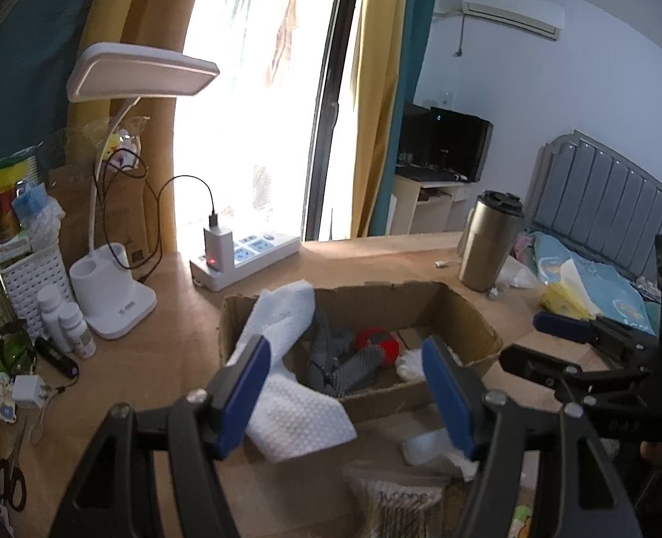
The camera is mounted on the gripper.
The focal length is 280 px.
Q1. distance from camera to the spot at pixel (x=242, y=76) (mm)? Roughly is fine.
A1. The photo places the spot at pixel (x=242, y=76) at a depth of 1159 mm.

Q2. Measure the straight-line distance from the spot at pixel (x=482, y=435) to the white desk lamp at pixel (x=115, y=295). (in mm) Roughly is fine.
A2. Measured point to point, the spot at pixel (x=482, y=435) and the white desk lamp at pixel (x=115, y=295) are 391 mm apart.

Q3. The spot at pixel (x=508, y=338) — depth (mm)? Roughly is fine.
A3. In this image, the depth of the spot at pixel (x=508, y=338) is roughly 347 mm.

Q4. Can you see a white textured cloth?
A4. yes

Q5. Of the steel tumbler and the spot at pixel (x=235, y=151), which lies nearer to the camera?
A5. Of the steel tumbler and the spot at pixel (x=235, y=151), the one in front from the camera's view is the steel tumbler.

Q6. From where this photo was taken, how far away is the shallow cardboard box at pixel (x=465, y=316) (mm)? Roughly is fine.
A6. The range from the camera to the shallow cardboard box at pixel (x=465, y=316) is 302 mm.

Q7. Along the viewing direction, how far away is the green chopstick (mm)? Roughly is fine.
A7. I can't find the green chopstick in this picture.

